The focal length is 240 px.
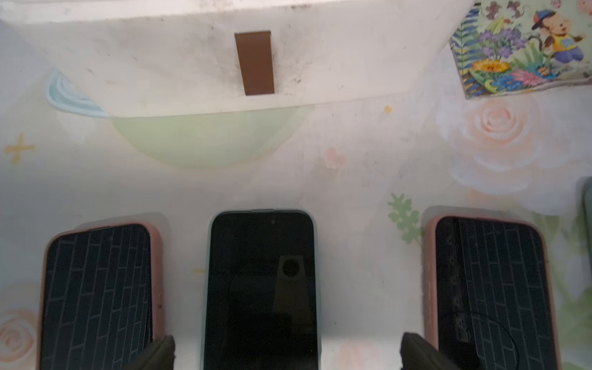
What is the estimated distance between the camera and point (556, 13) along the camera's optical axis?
0.228 metres

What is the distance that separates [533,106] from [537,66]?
0.034m

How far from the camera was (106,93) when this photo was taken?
164 mm

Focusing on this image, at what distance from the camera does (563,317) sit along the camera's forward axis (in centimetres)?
15.8

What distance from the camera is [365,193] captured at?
0.579 feet

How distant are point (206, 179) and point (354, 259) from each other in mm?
120

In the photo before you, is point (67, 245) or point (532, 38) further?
point (532, 38)

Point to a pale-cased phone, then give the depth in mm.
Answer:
[261, 300], 145 mm

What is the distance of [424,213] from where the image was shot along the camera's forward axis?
6.85 inches

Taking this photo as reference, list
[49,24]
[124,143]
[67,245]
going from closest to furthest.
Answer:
[49,24] → [67,245] → [124,143]

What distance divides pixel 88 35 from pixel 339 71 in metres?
0.145

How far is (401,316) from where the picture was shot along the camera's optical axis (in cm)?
15.2

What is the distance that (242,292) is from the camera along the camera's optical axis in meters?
0.146

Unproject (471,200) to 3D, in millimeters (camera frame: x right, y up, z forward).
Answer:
(129, -12, 178)

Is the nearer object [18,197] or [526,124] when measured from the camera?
[18,197]

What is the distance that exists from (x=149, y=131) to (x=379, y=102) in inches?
7.28

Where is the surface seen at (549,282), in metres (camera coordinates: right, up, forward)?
(0.164, -0.059, 0.155)

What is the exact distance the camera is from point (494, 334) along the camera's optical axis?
0.145 metres
